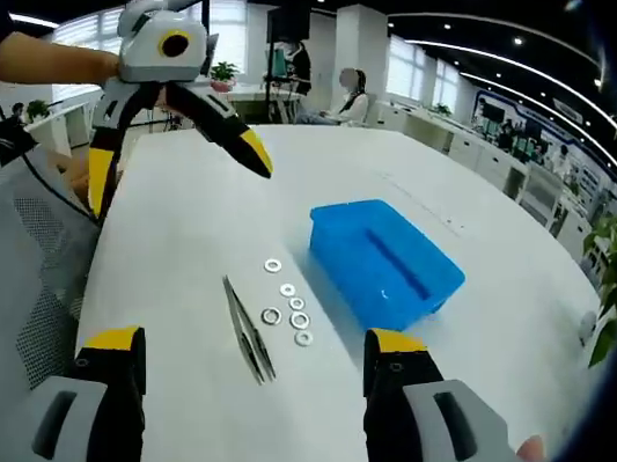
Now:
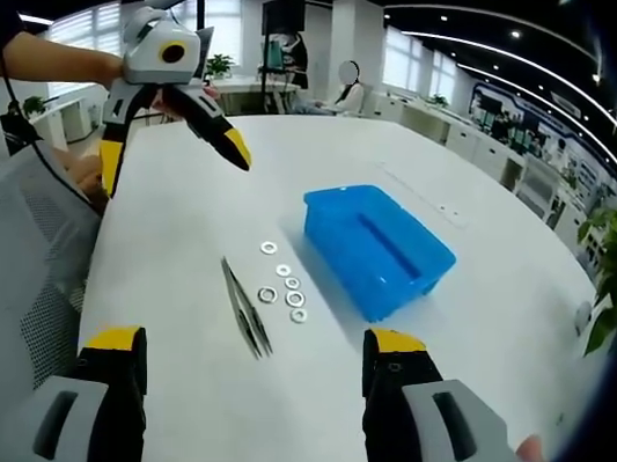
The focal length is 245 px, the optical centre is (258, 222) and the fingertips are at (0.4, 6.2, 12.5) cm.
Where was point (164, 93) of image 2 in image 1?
[168, 92]
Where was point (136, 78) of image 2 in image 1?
[131, 76]
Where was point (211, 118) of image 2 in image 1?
[223, 119]
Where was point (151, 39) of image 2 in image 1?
[148, 31]
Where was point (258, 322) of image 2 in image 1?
[261, 345]
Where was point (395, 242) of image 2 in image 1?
[403, 260]
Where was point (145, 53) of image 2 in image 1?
[142, 47]
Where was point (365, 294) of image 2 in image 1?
[372, 314]
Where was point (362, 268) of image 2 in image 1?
[369, 286]
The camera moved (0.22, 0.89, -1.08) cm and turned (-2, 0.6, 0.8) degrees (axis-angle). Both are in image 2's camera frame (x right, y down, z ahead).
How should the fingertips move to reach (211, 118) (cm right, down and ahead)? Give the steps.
In image 1: (223, 119)
Lens distortion: small
Without the rotation = (223, 119) rotated by (2, -0.6, -0.8) degrees = (218, 109)
Parallax in y = 109 - 118 = -9 px, too small to triangulate
Depth: about 24.0 cm
Right of the camera: about -4.9 cm
Down from the camera: about -10.9 cm
Offset = (right, down, depth) - fingertips = (-4.9, -10.9, 24.0) - (0.4, 6.2, 12.5) = (-5.3, -17.1, 11.5) cm
If I closed now, would that point be between the fingertips? no
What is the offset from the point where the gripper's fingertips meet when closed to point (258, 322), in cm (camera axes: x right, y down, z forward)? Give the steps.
In image 1: (261, 345)
Lens distortion: too large to triangulate
Depth: about 20.7 cm
Right of the camera: about 0.1 cm
Down from the camera: about 9.0 cm
Offset = (right, down, depth) - fingertips = (0.1, 9.0, 20.7) - (0.4, 6.2, 12.5) = (-0.3, 2.8, 8.2) cm
If I closed now, would that point be between the fingertips? no
